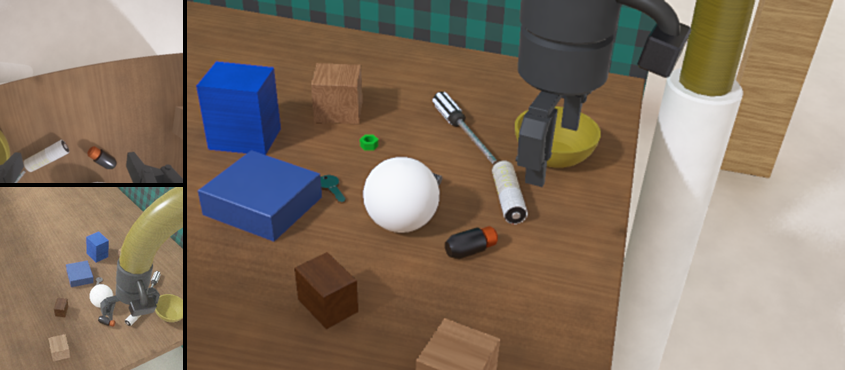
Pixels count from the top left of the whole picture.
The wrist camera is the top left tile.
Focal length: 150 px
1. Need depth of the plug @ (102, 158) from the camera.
Depth: 19.0 cm.
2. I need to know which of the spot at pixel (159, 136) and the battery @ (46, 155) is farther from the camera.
The spot at pixel (159, 136) is further away.
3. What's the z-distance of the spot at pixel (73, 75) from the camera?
19.6 cm, roughly.
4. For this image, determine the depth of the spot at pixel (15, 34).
Around 84.5 cm.
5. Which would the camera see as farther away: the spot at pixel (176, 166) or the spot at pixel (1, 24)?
Farther: the spot at pixel (1, 24)
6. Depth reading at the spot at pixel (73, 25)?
86.5 cm.
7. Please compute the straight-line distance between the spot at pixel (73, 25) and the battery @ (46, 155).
I get 83.9 cm.
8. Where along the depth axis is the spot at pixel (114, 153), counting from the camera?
That's 21.2 cm.
